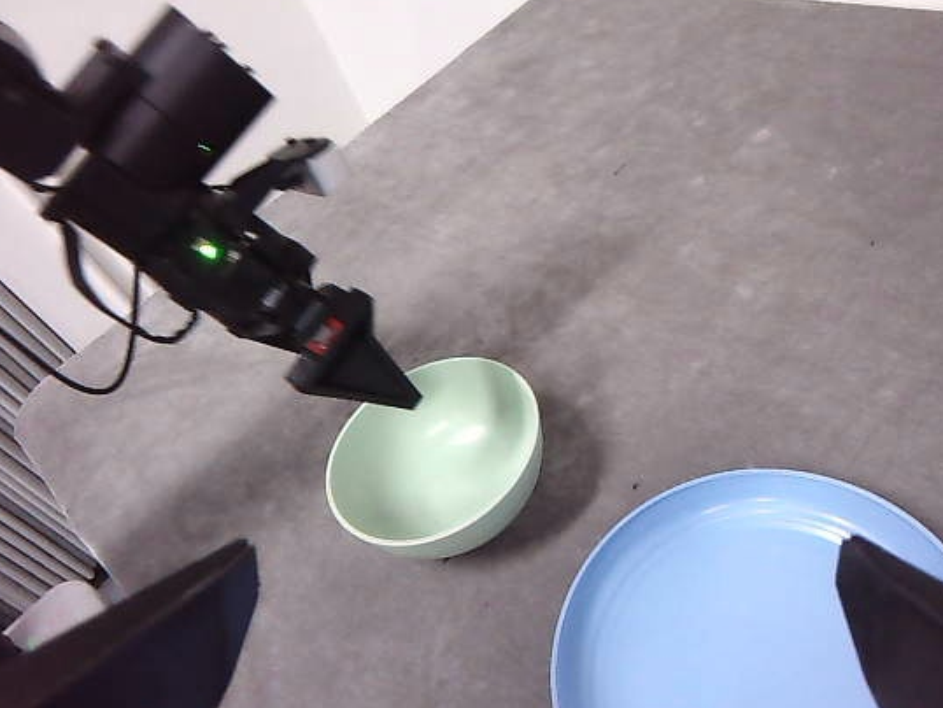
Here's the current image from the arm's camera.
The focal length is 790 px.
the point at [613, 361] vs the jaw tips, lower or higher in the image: Higher.
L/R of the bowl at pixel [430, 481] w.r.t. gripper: Left.
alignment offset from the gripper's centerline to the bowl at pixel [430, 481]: Left by 8 cm, then down by 18 cm.
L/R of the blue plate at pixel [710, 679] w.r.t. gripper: Right.
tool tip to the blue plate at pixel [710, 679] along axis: 20 cm.
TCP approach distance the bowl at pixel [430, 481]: 36 cm.
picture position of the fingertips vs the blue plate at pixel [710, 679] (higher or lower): Higher.
